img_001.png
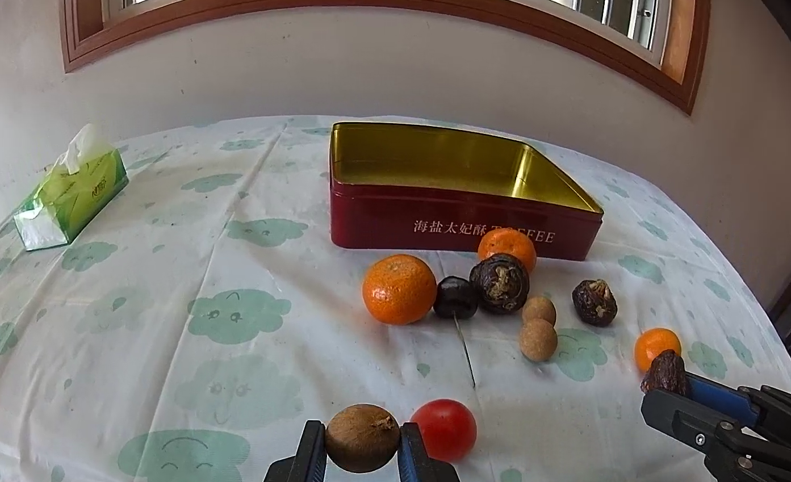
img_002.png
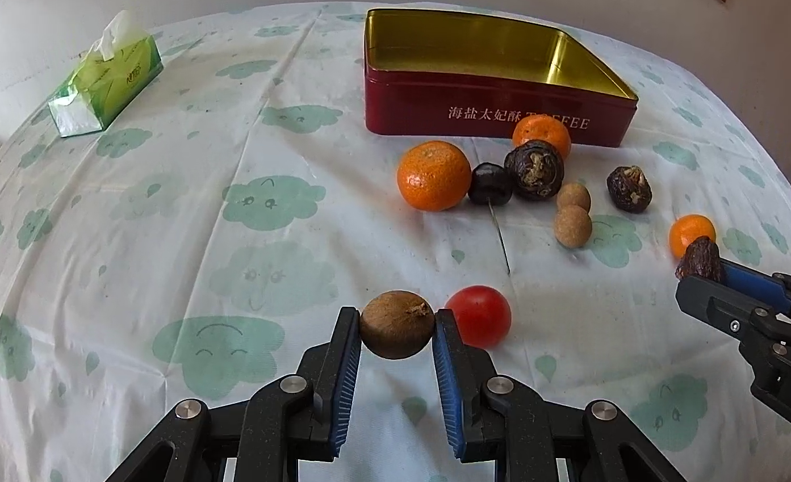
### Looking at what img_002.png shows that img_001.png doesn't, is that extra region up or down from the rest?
down

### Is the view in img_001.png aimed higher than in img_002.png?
yes

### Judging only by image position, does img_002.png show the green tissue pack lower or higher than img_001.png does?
higher

